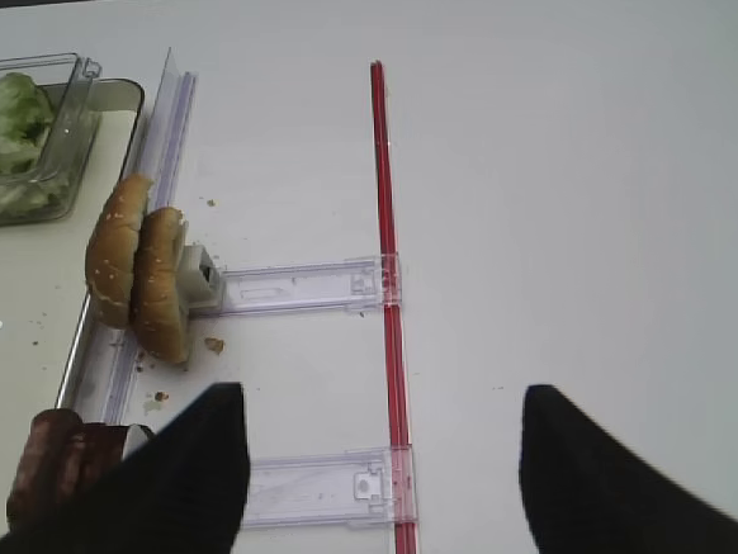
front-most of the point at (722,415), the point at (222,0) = the point at (722,415)
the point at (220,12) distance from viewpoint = 602mm
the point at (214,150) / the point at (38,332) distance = 183mm
